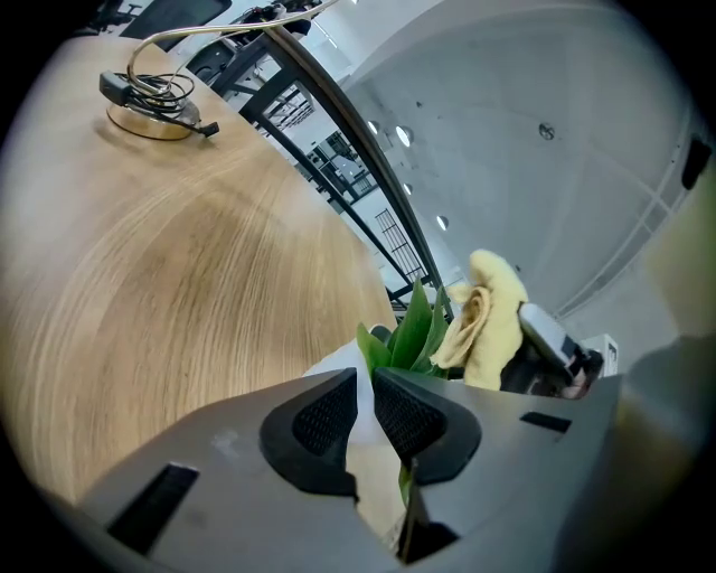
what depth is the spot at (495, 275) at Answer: roughly 14.0 cm
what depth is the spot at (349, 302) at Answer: roughly 35.4 cm
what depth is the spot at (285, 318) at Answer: roughly 19.0 cm
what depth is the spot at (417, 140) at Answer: roughly 426.3 cm
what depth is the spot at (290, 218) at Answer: roughly 30.3 cm
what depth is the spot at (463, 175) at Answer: roughly 365.6 cm
